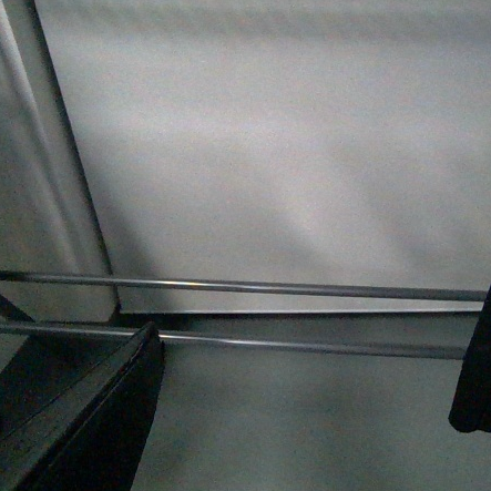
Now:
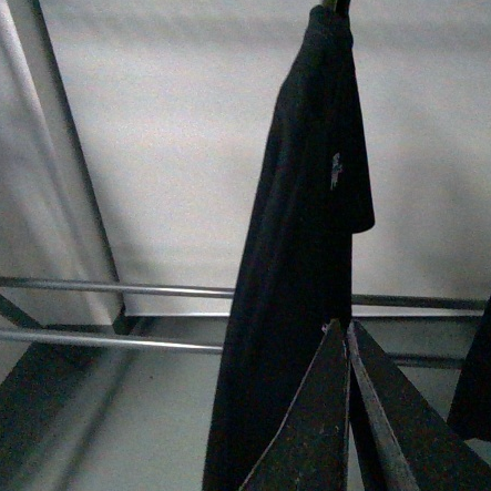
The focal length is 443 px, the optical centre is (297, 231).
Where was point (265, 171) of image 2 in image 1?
moved
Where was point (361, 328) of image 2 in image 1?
on the gripper
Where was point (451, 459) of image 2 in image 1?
on the gripper
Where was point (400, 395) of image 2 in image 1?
on the gripper
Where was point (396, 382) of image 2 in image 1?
on the gripper
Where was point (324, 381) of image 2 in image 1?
on the gripper
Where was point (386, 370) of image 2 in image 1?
on the gripper
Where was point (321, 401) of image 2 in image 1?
on the gripper
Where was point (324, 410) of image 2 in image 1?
on the gripper
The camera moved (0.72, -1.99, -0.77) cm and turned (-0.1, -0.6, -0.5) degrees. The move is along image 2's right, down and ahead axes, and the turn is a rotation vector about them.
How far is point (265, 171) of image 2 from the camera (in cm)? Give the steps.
Same point in image 1: it moved, so can't triangulate
Depth ≈ 17.9 cm
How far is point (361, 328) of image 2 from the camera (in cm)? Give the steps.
Same point in image 1: it moves with the camera, so can't triangulate
Depth ≈ 9.3 cm
